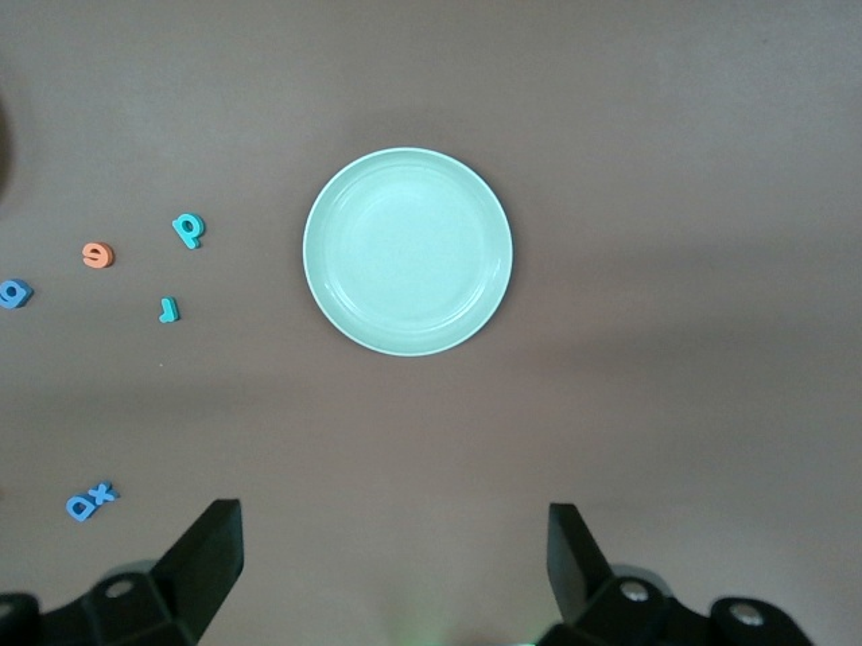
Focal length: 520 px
What's the distance between the gripper's fingertips and the green plate at column 408, row 252? Answer: about 37 centimeters
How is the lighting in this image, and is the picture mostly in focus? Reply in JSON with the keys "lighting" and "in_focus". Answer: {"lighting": "dim, with soft shadows", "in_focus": true}
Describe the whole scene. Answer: A round, pale turquoise plate with nothing on it sits on a plain grey-brown surface. Several small letter-shaped pieces in blue, teal and orange are scattered to its left. Two black gripper fingers reach in from the bottom of the view.
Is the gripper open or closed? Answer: The gripper is open, with its two fingers spread wide apart.
